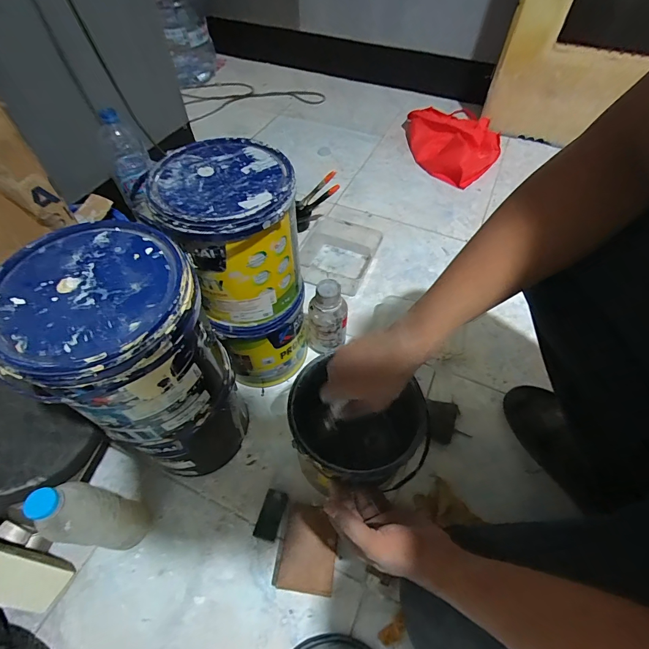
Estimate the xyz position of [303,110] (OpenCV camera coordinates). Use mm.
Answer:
(-79, -823, 1406)

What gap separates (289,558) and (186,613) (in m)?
0.16

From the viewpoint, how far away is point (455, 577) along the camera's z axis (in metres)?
0.36

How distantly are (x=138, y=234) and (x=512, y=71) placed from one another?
1313 mm

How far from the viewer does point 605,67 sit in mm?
1049

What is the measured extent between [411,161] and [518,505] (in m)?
1.03

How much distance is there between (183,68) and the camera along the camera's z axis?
1.50 meters

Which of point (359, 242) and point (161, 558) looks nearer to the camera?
point (161, 558)

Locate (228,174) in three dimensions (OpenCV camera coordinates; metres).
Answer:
(-0.121, -0.187, 0.458)

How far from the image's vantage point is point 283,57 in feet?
5.26

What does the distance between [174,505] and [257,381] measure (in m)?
0.24

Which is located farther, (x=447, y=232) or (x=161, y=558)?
(x=447, y=232)

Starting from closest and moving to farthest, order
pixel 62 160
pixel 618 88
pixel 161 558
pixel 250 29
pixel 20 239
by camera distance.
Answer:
1. pixel 20 239
2. pixel 161 558
3. pixel 62 160
4. pixel 618 88
5. pixel 250 29

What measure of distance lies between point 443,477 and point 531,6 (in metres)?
1.29

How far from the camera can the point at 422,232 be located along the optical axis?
98.8 cm

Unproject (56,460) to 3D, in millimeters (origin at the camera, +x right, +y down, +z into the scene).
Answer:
(-341, 173, 465)

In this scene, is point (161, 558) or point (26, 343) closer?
point (26, 343)

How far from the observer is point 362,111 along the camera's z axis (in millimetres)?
1393

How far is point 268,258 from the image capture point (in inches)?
18.70

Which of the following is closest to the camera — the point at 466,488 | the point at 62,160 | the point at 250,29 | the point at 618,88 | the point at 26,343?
the point at 26,343

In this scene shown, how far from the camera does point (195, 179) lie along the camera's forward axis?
1.481ft

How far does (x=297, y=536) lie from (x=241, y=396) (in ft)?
0.89

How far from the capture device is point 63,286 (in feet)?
1.12
